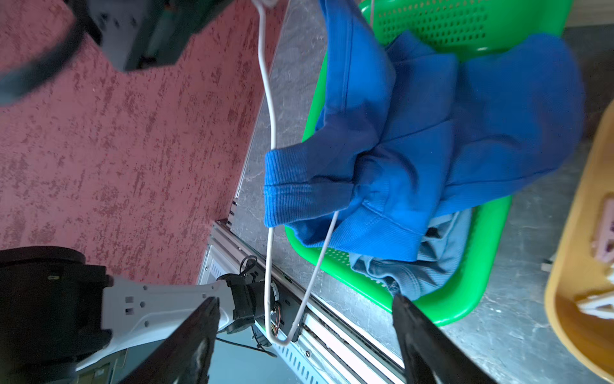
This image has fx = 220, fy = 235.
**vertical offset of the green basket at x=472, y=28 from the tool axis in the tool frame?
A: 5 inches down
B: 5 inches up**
B: 5 inches up

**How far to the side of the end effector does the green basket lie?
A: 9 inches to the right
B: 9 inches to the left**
A: 9 inches to the right

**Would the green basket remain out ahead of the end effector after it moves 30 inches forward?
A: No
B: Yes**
A: No

